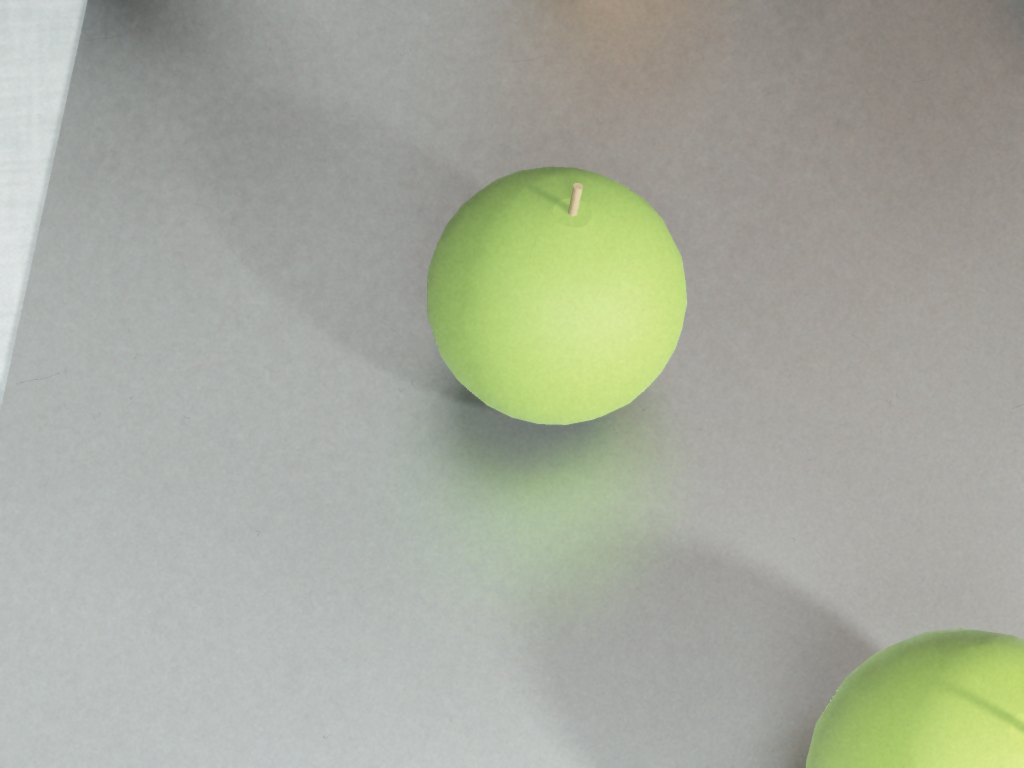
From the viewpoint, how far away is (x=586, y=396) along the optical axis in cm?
37.8

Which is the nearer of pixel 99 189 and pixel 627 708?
pixel 627 708

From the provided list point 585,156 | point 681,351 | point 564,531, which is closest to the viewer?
point 564,531

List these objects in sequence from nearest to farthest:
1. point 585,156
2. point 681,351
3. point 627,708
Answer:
point 627,708 → point 681,351 → point 585,156

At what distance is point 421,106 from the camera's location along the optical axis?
0.49 m

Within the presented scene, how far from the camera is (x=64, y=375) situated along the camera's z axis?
16.05 inches

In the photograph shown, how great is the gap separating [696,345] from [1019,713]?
0.17 m

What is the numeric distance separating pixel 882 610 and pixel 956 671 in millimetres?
84

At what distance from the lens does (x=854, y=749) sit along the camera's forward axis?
306 millimetres

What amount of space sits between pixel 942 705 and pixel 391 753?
136 mm

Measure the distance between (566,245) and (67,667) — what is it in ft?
0.56

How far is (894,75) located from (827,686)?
0.861 feet

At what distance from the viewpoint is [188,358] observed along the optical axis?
0.42m

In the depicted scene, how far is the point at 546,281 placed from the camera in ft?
1.20

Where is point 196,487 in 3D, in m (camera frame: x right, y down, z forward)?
(-0.089, 0.029, 0.390)

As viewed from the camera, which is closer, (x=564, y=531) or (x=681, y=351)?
(x=564, y=531)

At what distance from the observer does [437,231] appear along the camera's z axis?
18.01 inches

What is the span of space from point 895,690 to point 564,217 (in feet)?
0.49

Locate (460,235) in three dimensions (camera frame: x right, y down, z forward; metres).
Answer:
(-0.014, -0.041, 0.380)

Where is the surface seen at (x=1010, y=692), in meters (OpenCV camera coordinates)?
(0.108, 0.067, 0.300)

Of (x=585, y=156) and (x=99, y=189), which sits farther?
(x=585, y=156)

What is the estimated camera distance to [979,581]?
0.40 m

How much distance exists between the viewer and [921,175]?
1.636ft
